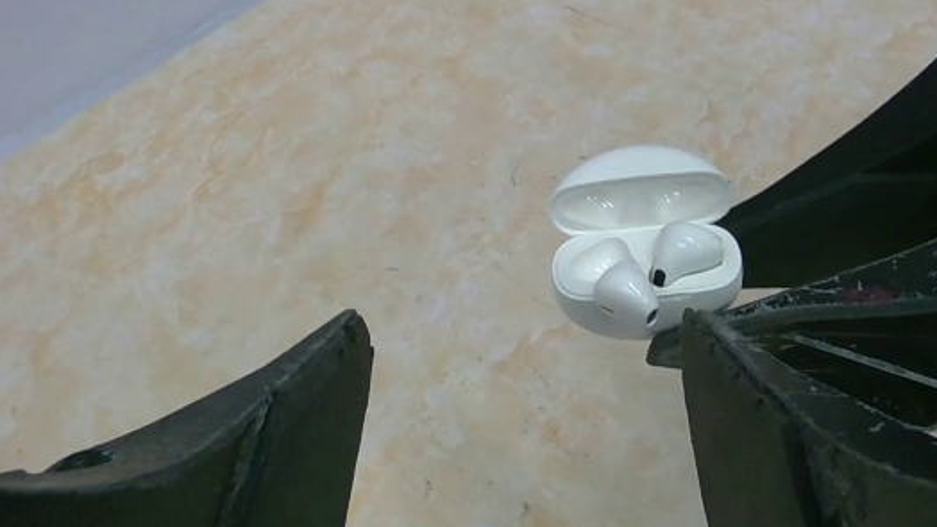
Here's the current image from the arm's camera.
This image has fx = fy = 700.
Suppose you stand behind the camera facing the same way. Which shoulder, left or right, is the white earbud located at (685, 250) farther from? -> left
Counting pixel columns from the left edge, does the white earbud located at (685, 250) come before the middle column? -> no
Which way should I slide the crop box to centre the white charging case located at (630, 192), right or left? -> right
